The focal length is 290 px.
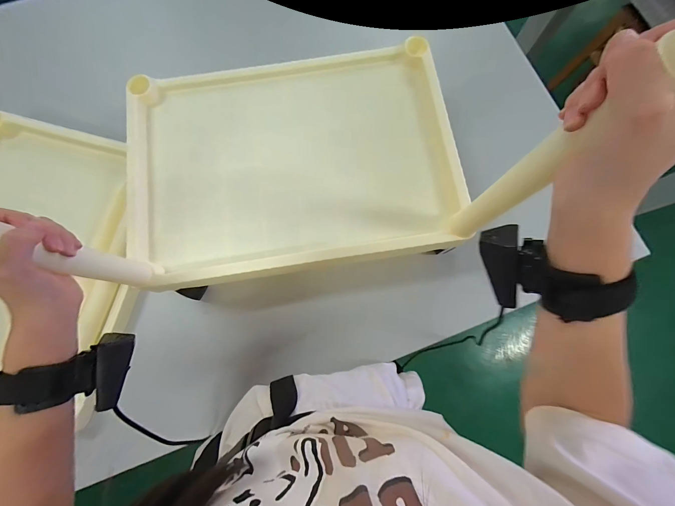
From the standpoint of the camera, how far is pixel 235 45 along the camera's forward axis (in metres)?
1.186

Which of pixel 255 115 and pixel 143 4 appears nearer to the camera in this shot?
pixel 255 115

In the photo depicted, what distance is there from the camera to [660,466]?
0.194 m

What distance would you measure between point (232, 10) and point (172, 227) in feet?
3.662

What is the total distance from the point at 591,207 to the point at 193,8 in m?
1.359

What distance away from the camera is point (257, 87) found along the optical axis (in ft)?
1.482

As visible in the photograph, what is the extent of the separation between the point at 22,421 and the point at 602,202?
447mm

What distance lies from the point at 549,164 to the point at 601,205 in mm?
57

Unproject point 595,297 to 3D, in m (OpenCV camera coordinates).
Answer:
(0.170, 0.029, 0.194)

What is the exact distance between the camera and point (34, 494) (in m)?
0.239

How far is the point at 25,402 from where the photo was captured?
237 millimetres

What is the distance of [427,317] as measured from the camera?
509 mm

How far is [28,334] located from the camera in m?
0.246

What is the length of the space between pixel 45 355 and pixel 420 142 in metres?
0.498

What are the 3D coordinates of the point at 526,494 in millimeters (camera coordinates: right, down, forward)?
(104, 133, 162)

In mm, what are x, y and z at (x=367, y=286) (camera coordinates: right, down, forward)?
(53, 59, 523)

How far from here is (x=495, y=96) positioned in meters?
0.600

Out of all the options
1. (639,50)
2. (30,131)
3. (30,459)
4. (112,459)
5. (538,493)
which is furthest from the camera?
(30,131)

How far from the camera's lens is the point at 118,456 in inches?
18.45

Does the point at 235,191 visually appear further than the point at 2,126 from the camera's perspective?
No

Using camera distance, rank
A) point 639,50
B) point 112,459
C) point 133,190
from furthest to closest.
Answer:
1. point 112,459
2. point 133,190
3. point 639,50

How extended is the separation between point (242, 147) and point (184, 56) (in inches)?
37.71

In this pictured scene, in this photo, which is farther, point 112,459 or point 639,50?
point 112,459
